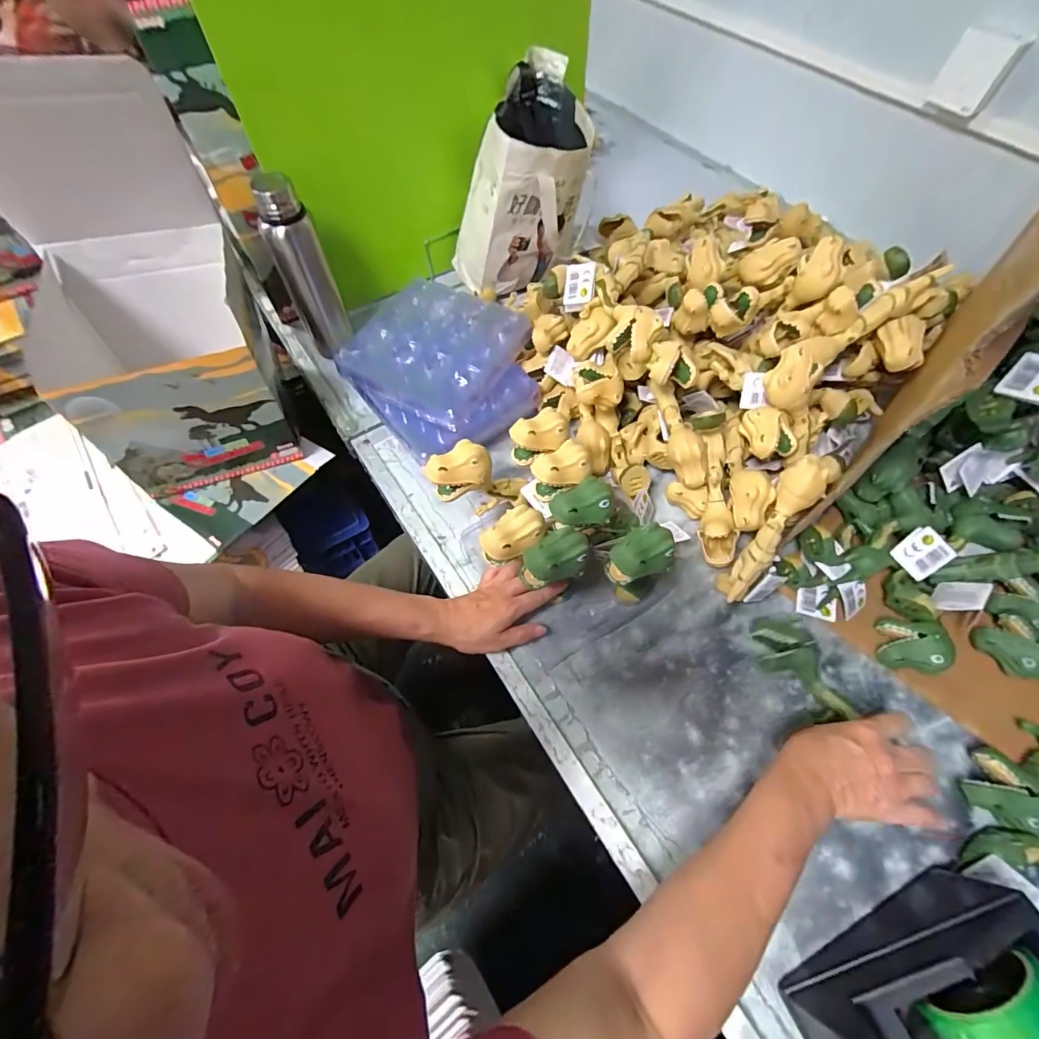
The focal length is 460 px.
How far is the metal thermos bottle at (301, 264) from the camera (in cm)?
72.2
